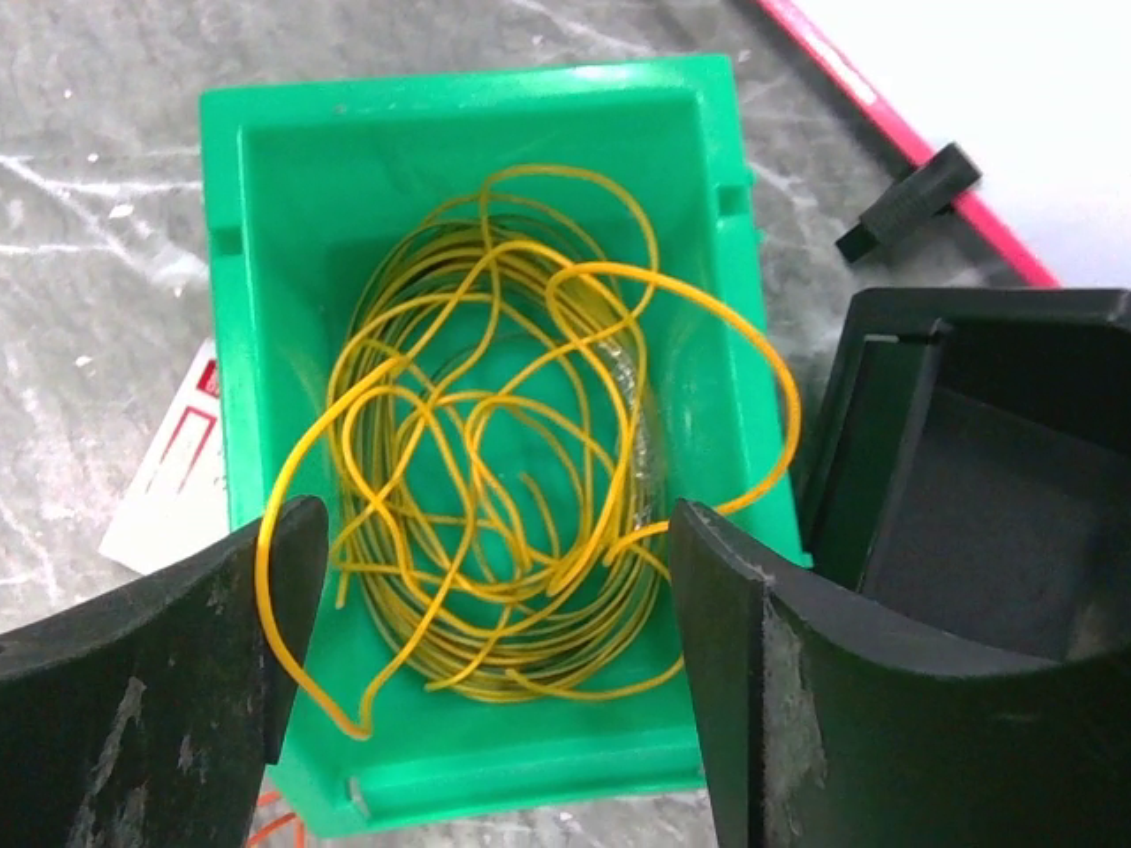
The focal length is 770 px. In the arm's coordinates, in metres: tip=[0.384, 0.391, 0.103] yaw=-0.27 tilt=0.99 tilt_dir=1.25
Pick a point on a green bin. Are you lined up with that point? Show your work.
Green bin: pixel (506, 753)
Spot straight below the gripper: (487, 515)
Gap right in the image ≈ 0.005 m
Gap up in the image ≈ -0.059 m
Image right, in the arm's axes = (cos(yaw), sin(yaw)) = (cos(-0.27), sin(-0.27)) = (0.964, -0.267)
Image up, in the arm's axes = (-sin(yaw), cos(yaw)) = (0.267, 0.964)
Move = gap right × image right + gap up × image up = 0.005 × (0.964, -0.267) + (-0.059) × (0.267, 0.964) = (-0.011, -0.058) m
Goal = tip + move = (0.384, 0.391) + (-0.011, -0.058) = (0.373, 0.333) m
Length of the move = √((-0.011)² + (-0.058)²) = 0.059 m
Lined up (within 0.02 m)? 0.059 ≥ 0.02, so no
